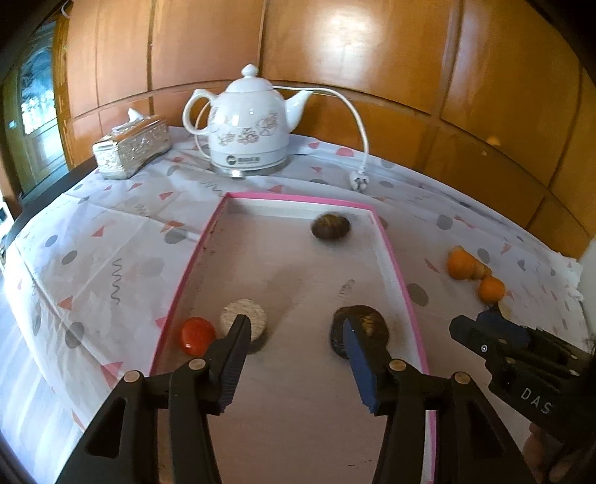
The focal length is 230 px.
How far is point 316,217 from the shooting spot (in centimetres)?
28.3

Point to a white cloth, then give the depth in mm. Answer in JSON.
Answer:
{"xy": [111, 238], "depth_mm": 237}

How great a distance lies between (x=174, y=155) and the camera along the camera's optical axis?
1.419 ft

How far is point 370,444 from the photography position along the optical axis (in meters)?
0.12

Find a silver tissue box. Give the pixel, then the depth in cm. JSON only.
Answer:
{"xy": [130, 147], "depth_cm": 33.9}

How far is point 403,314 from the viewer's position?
0.18 meters

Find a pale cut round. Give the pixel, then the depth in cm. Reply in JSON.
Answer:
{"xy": [242, 306], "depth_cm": 15.9}

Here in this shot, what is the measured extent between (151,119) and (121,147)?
0.11 metres

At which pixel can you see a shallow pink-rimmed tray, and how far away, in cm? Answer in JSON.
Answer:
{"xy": [396, 268], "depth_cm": 20.3}

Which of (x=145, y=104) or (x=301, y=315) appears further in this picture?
(x=145, y=104)

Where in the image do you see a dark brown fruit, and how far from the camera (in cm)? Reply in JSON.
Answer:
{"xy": [376, 322], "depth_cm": 16.1}

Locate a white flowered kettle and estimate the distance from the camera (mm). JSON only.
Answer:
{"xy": [247, 126], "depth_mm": 305}

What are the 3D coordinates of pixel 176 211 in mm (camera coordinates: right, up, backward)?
(-167, 66, -283)

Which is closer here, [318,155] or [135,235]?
[135,235]

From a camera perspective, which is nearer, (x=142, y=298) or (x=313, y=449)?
(x=313, y=449)

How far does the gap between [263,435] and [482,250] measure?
419 mm

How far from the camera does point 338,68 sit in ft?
1.10

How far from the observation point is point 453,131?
1.119ft

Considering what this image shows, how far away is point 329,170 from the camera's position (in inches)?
16.05

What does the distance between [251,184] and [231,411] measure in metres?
0.31

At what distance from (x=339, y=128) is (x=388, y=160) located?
12.7cm

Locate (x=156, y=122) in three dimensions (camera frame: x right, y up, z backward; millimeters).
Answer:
(-317, 311, -380)

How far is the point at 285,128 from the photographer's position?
0.34m
